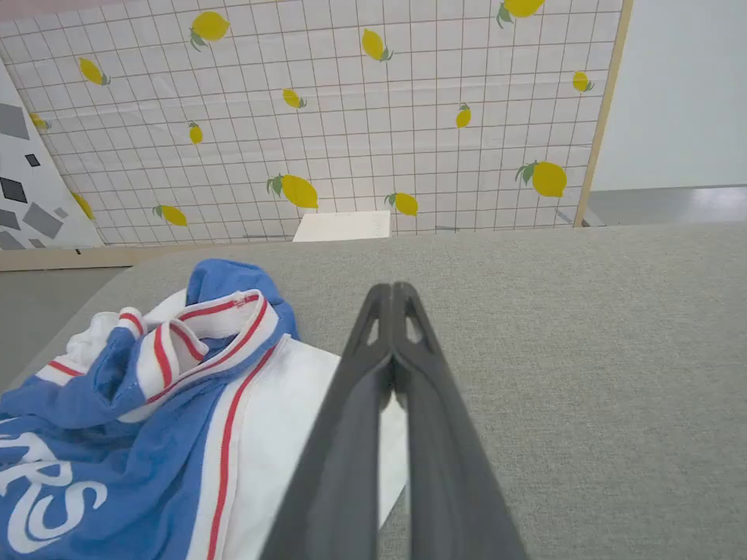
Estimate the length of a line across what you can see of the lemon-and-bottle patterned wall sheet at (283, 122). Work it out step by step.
Physical size: about 126.9 cm
Edge pixels: (33, 122), (597, 122)
Apparent size = 597 - 33 = 564 px
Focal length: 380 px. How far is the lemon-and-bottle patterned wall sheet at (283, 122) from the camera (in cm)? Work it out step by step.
Distance = focal length * physical size / apparent size = 380 * 126.9 / 564 = 85.5 cm
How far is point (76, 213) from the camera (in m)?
0.996
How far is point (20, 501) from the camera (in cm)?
17.7
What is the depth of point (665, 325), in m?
0.281
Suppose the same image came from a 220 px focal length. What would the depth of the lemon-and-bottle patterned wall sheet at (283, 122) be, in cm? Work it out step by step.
Distance = focal length * physical size / apparent size = 220 * 126.9 / 564 = 49.5 cm
